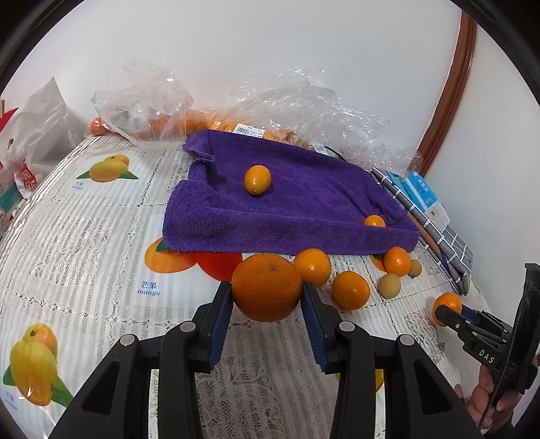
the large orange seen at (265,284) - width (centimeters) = 4
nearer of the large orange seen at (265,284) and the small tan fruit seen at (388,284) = large orange
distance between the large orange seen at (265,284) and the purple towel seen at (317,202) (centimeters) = 20
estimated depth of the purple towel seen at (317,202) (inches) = 11
